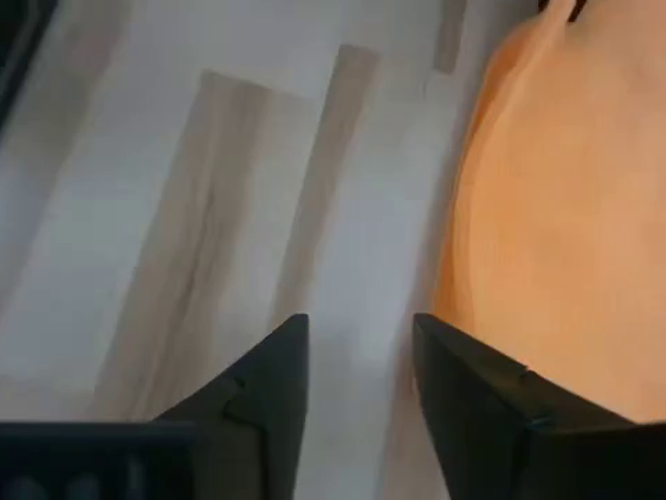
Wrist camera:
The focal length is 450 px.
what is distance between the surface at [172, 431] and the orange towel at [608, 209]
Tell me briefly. roughly 16.9 cm
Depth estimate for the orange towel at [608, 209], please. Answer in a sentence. I'd estimate 16.2 cm.
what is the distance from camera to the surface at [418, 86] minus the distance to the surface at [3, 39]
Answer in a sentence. My estimate is 4.1 cm.
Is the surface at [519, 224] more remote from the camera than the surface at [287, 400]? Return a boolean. True
